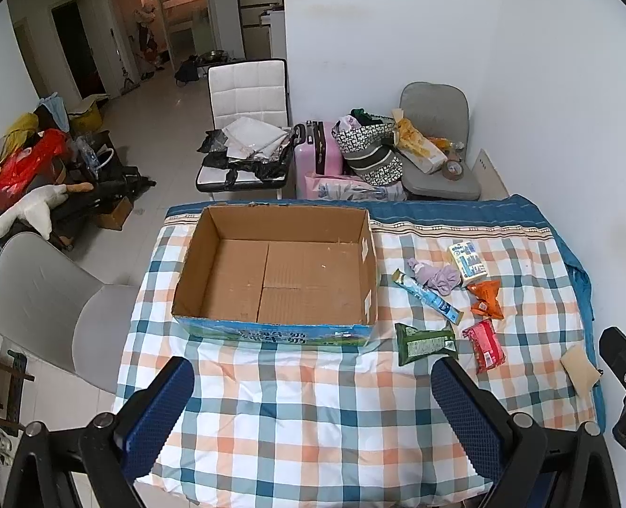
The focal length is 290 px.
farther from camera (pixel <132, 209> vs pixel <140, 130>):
Pixel <140, 130>.
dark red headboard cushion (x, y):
Not in the image.
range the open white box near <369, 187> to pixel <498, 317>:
No open white box visible.
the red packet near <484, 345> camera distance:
476 millimetres.
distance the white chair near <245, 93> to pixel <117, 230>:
1223 millimetres.
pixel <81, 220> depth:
1637 millimetres.
